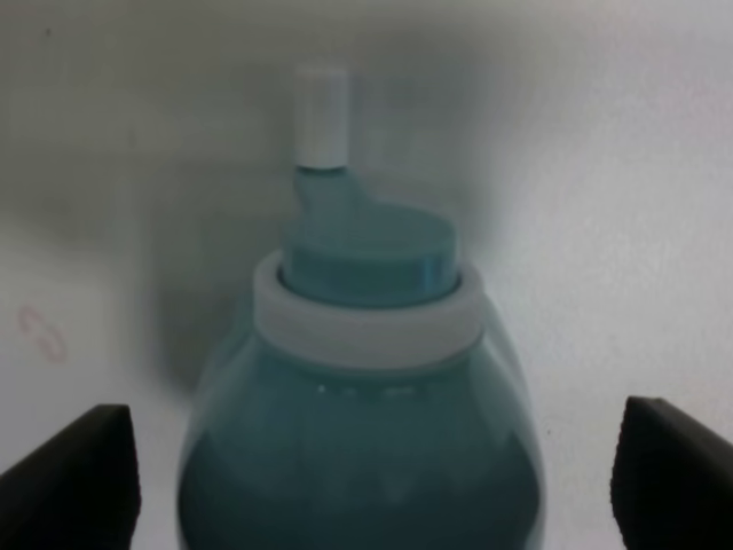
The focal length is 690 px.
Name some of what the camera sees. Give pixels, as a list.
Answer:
- pencil sharpener (367,434)

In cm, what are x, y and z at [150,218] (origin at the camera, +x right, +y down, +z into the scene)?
(-4.9, -1.4, 16.0)

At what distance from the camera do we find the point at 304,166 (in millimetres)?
155

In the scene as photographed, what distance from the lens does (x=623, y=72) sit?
14.7 centimetres

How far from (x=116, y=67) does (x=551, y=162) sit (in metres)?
0.096

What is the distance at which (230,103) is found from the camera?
0.150m

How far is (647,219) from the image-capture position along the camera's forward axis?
15.9 centimetres

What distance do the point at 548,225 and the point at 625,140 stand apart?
0.024 m

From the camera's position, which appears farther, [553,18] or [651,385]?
[651,385]

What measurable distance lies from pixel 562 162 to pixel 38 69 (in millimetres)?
115

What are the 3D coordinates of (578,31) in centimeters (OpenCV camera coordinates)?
(4.4, -5.1, 14.4)

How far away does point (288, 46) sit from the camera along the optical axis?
0.476ft

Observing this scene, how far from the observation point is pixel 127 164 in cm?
15.5

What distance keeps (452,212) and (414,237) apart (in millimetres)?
11

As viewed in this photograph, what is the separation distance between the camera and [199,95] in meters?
0.149

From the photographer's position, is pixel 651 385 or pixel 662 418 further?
pixel 651 385

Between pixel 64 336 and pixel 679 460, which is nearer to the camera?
pixel 679 460

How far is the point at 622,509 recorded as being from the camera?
0.416ft
